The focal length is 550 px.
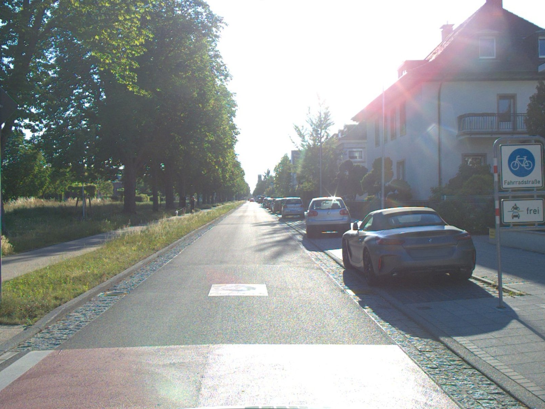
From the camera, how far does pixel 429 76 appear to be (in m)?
30.1

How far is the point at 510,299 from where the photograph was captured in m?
8.09

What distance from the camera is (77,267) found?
453 inches

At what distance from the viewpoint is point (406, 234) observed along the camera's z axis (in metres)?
9.46

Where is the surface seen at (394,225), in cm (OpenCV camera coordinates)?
(219, 36, 998)

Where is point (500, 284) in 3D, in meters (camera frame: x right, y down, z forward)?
(3.81, 1.27, 9.27)

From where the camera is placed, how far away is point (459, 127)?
31188mm

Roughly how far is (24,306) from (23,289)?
1.72 meters

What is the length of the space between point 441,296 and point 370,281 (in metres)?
1.63

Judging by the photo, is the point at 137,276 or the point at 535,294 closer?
the point at 535,294

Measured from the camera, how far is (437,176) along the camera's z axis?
102 feet

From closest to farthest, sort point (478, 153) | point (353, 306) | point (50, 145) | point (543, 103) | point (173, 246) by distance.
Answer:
point (353, 306) → point (173, 246) → point (543, 103) → point (478, 153) → point (50, 145)

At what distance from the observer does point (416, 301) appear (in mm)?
8422

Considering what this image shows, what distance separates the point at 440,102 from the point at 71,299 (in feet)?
87.8

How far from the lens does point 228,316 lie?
7254mm

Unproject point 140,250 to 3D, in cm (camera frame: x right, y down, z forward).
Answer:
(-383, 128, 1589)

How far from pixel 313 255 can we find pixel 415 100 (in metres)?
20.0

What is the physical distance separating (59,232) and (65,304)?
1266cm

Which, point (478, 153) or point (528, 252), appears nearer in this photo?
point (528, 252)

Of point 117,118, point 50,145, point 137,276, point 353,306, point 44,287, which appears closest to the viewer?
point 353,306

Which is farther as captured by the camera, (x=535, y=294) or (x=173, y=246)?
(x=173, y=246)

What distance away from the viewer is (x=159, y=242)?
57.8 ft

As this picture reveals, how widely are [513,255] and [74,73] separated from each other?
2945 centimetres
